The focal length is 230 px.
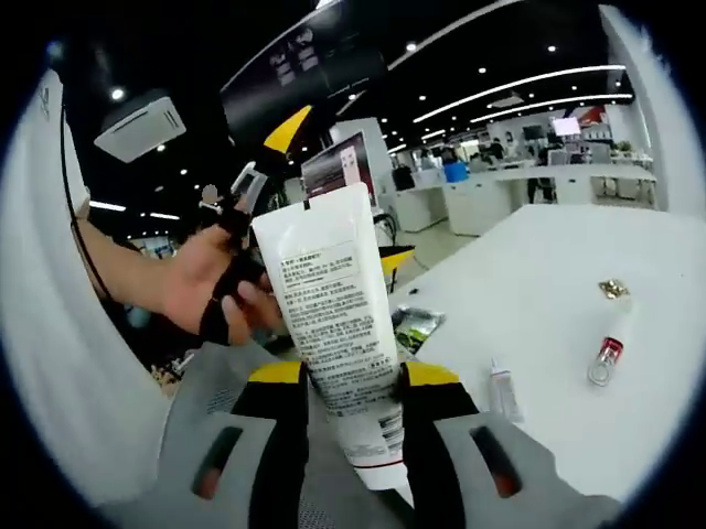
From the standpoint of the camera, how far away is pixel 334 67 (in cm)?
46.8

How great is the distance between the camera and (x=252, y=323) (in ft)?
0.567

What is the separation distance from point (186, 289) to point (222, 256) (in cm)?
4.4

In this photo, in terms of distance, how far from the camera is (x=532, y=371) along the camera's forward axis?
0.210 metres

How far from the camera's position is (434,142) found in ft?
16.335

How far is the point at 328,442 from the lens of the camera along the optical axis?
22.8 cm

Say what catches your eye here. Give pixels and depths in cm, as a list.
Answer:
- white tube (331,320): 9.7 cm

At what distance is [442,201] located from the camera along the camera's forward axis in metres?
3.786

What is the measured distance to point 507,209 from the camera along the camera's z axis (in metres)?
2.418

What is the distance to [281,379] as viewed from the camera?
84 millimetres

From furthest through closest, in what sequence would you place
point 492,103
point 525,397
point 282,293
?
point 492,103
point 525,397
point 282,293

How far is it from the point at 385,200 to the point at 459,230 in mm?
1768

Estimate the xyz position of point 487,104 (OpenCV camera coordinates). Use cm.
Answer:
(321.9, -381.3, 405.1)

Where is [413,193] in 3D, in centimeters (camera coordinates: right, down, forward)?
(95.3, -109.8, 363.3)

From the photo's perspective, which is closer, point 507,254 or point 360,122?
point 507,254

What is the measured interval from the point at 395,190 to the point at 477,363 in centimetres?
398.9

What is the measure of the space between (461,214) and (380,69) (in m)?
2.741

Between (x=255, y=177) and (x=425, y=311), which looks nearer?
(x=255, y=177)
